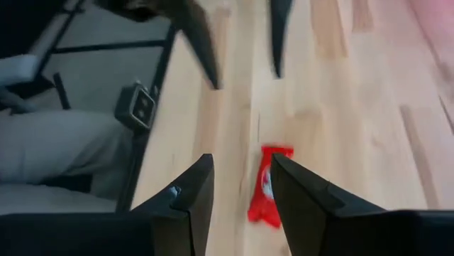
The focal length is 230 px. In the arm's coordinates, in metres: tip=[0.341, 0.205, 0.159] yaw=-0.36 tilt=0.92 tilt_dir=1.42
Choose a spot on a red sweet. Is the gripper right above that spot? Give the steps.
Red sweet: pixel (262, 210)
Going straight down, the gripper lands at: (273, 216)
Offset right in the image: about -0.011 m
Offset up in the image: about 0.007 m
Image right, in the arm's axes = (cos(yaw), sin(yaw)) = (cos(-0.36), sin(-0.36)) = (0.936, -0.352)
Image up, in the arm's axes = (-sin(yaw), cos(yaw)) = (0.352, 0.936)
Move = offset right * image right + offset up * image up = -0.011 * (0.936, -0.352) + 0.007 * (0.352, 0.936) = (-0.008, 0.010) m
Goal = tip + move = (0.341, 0.205) + (-0.008, 0.010) = (0.333, 0.215) m
Distance to move = sqrt((-0.008)^2 + 0.010^2) = 0.013 m
Lined up (within 0.02 m)? 0.013 < 0.02, so yes
